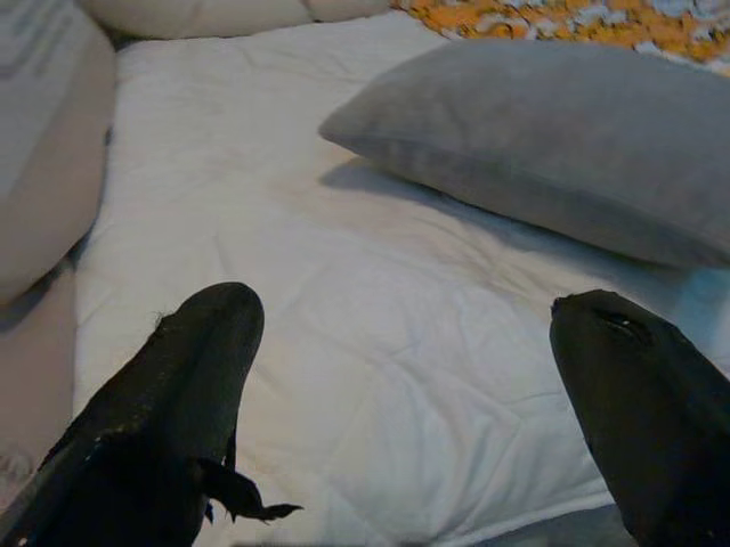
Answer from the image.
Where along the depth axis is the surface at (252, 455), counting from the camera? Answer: approximately 29.1 cm
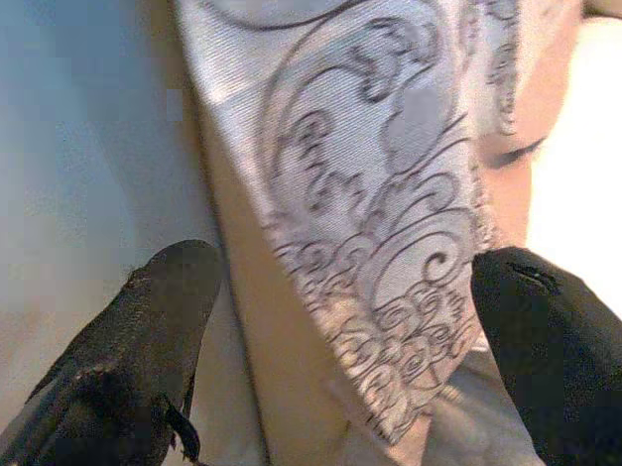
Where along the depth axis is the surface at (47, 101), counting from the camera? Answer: approximately 18.5 cm
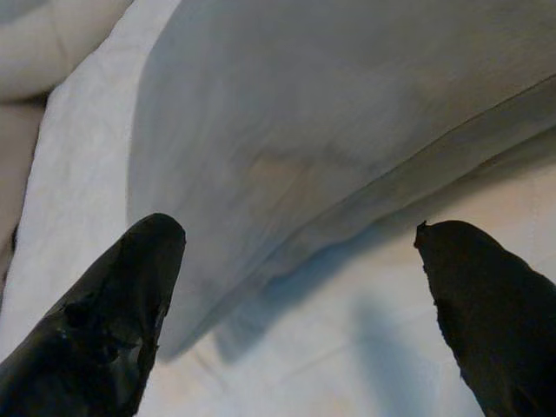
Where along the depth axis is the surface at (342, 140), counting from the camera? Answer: approximately 13.4 cm
